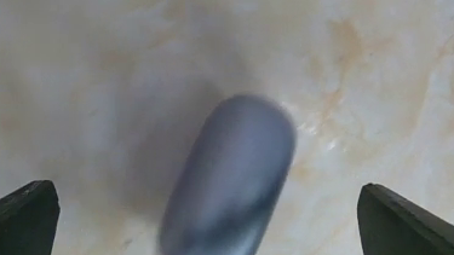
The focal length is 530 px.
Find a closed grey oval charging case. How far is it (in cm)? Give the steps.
Position in the image: (227, 189)
Edges: (182, 171), (272, 209)
Size in the image = √((272 - 182)² + (209 - 171)²) = 98 px
Physical size ≈ 3.1 cm
Distance from the camera = focal length × physical size / size in the image = 530 × 3.1 / 98 = 16.8 cm
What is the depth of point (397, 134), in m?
0.218
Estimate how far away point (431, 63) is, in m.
0.217
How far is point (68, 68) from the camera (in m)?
0.174
